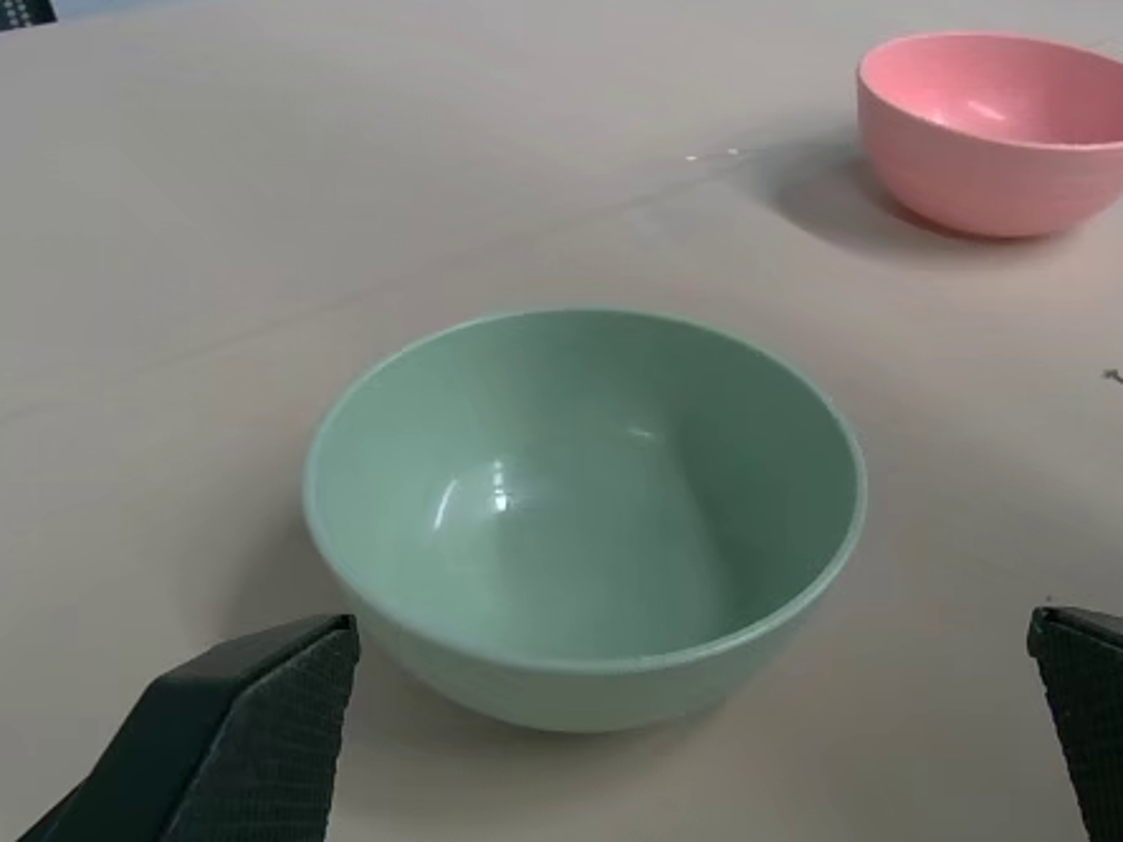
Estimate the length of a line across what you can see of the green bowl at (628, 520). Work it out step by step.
Actual size ≈ 11.8 cm
Edges: (307, 520), (863, 520)
Size in the image = 863 − 307 = 556 px
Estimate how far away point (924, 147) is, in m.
0.385
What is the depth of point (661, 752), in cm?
23.5
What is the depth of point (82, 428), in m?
0.324
